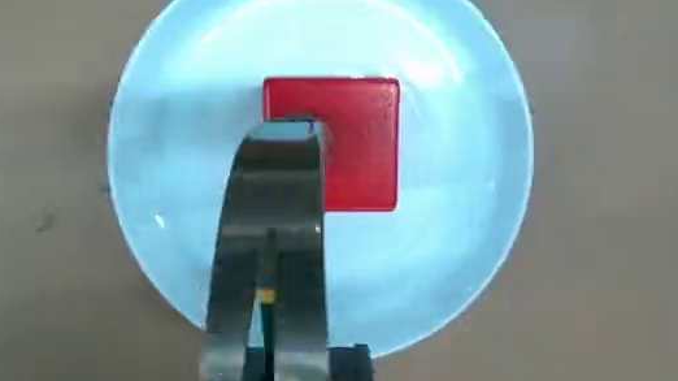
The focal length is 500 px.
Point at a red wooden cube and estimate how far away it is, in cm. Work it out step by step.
Location: (359, 148)
Endpoints: (331, 77), (331, 211)
Apparent size = 211 - 77 = 134 px
Physical size ≈ 4.9 cm
Distance = focal length · physical size / apparent size = 500 · 4.9 / 134 = 18.3 cm
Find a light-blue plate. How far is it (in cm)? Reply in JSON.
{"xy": [464, 167], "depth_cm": 23.5}
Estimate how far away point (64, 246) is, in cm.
24.5
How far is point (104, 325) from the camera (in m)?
0.254
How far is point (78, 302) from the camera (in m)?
0.251
